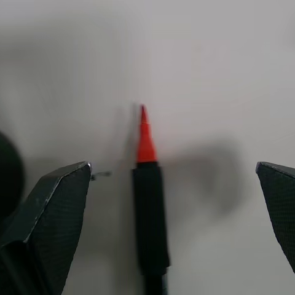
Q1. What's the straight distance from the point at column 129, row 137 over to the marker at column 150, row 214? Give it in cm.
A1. Looks like 3.7 cm.

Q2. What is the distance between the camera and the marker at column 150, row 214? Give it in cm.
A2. Its depth is about 10.8 cm.

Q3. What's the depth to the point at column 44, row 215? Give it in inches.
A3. About 2.5 in.

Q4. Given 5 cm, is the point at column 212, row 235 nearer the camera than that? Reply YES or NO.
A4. NO

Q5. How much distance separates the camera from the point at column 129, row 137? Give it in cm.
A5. The point at column 129, row 137 sits about 11.6 cm away.

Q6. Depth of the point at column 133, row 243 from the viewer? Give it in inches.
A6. Somewhere near 4.2 in.

